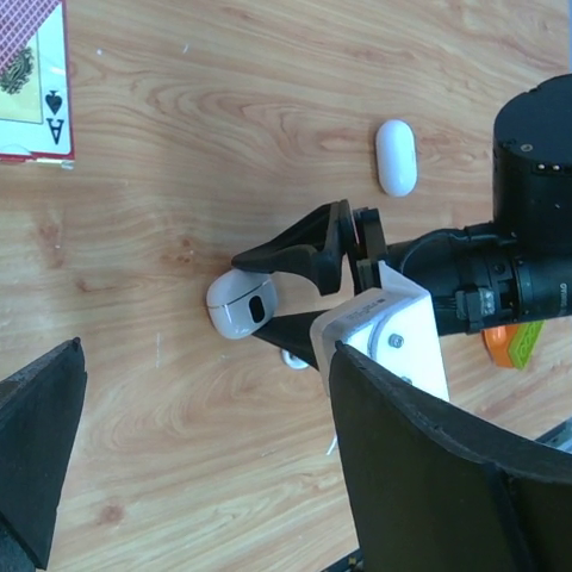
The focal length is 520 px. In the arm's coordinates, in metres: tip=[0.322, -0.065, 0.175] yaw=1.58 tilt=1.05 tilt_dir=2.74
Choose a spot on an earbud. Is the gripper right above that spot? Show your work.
Earbud: at (242, 300)
Spot straight below the gripper: (30, 327)
Offset right in the picture ~ 0.133 m
Offset up in the picture ~ 0.017 m
Picture right, in the arm's axes = (cos(yaw), sin(yaw)) = (cos(1.58), sin(1.58)) = (-0.009, 1.000)
Picture up, in the arm's axes = (-sin(yaw), cos(yaw)) = (-1.000, -0.009)
Move = offset right * picture right + offset up * picture up = 0.133 * (-0.009, 1.000) + 0.017 * (-1.000, -0.009) = (-0.018, 0.133) m
New position = tip + move = (0.322, -0.065) + (-0.018, 0.133) = (0.304, 0.068) m
Length of the move = sqrt((-0.018)**2 + 0.133**2) = 0.134 m
Lined up (within 0.02 m)? 0.134 >= 0.02, so no
